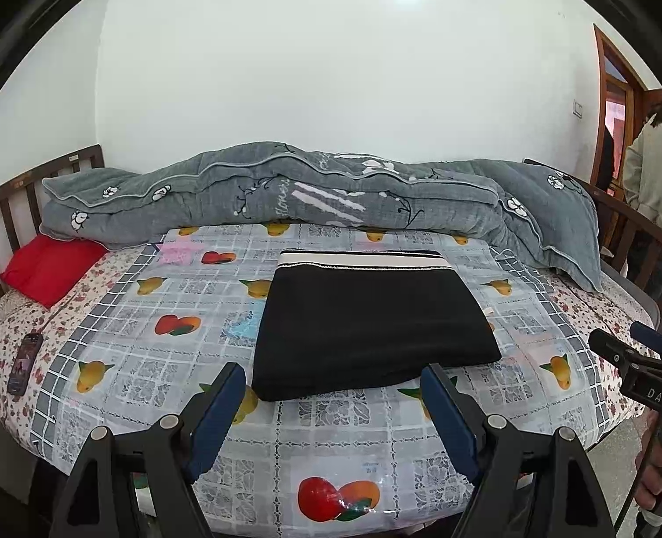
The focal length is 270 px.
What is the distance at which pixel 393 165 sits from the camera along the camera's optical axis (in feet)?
2.31

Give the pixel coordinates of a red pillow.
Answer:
(51, 267)

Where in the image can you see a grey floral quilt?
(292, 191)

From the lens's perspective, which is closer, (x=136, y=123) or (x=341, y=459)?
(x=341, y=459)

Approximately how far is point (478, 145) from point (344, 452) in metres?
1.10

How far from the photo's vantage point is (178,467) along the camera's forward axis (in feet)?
0.17

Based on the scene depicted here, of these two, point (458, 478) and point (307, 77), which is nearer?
point (458, 478)

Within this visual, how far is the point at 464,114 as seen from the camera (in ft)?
2.69

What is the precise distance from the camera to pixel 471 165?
0.81m

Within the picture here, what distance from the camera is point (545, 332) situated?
372mm

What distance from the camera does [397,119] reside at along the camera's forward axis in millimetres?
842

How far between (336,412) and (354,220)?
47.4 cm

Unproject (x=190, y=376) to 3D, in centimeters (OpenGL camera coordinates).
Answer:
(-18.1, -13.4, -29.5)

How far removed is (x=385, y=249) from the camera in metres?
0.64

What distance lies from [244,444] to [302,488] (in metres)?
0.08

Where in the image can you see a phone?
[25, 362]

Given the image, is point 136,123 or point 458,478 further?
point 136,123

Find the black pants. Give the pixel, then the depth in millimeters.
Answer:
(368, 324), 353 millimeters

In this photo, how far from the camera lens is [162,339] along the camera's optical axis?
13.58 inches

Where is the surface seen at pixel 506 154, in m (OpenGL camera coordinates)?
(0.728, 0.502, -0.894)

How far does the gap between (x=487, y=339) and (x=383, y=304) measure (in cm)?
16.3
